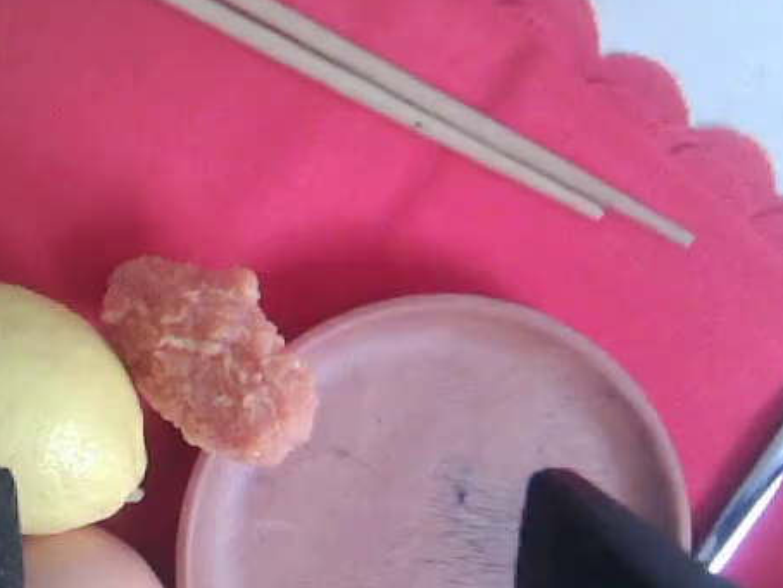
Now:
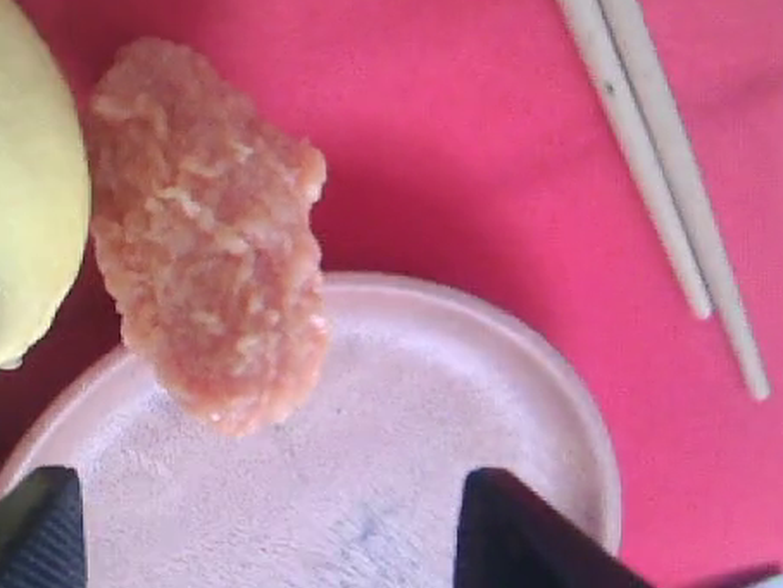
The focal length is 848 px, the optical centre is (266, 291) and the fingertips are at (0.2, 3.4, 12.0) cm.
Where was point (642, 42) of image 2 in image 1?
[420, 87]
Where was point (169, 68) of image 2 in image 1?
[136, 274]
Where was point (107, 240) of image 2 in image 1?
[150, 389]
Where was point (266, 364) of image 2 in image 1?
[267, 406]
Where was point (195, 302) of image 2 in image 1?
[211, 394]
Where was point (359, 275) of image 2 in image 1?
[322, 325]
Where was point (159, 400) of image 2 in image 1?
[251, 477]
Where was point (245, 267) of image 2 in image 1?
[226, 358]
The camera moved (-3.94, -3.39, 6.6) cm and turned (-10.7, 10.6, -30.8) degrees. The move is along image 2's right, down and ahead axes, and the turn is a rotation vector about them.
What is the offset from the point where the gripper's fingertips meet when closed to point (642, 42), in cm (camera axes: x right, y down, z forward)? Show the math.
Same point in image 1: (420, 87)
Lens distortion: small
Corrected for the turn = (420, 87) rotated by (10.7, -10.6, 30.8) degrees = (399, -3)
Disparity in x = 399 - 642 = -243 px
Pixels from centre = 399 - 266 = 133 px
Depth = (focal length · move right - pixels from centre · move ahead) / disparity = (848 · (-3.94) - 133 · 6.6) / (-243) = (-3341.12 - 877.8) / (-243) = -4218.92 / (-243) = 17.4 cm
Right of the camera = (x - centre x) · depth / focal length = (642 - 266) · 17.4 / 848 = 7.7 cm
Down from the camera = (y - centre y) · depth / focal length = (42 - 291) · 17.4 / 848 = -5.1 cm
From the fingertips = (right, down, depth) - fingertips = (7.7, -5.1, 17.4) - (0.2, 3.4, 12.0) = (7.5, -8.5, 5.4) cm
Between the fingers? no
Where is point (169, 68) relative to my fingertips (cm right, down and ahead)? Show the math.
Same point in image 1: (136, 274)
Lens distortion: small
Corrected for the turn = (136, 274) rotated by (10.7, -10.6, 30.8) degrees = (43, 3)
Disparity in x = 43 - 169 = -126 px
Pixels from centre = 43 - 266 = -223 px
Depth = (focal length · move right - pixels from centre · move ahead) / disparity = (848 · (-3.94) - (-223) · 6.6) / (-126) = (-3341.12 - (-1471.8)) / (-126) = -1869.32 / (-126) = 14.8 cm
Right of the camera = (x - centre x) · depth / focal length = (169 - 266) · 14.8 / 848 = -1.7 cm
Down from the camera = (y - centre y) · depth / focal length = (68 - 291) · 14.8 / 848 = -3.9 cm
From the fingertips = (right, down, depth) - fingertips = (-1.7, -3.9, 14.8) - (0.2, 3.4, 12.0) = (-1.9, -7.3, 2.8) cm
Between the fingers? no
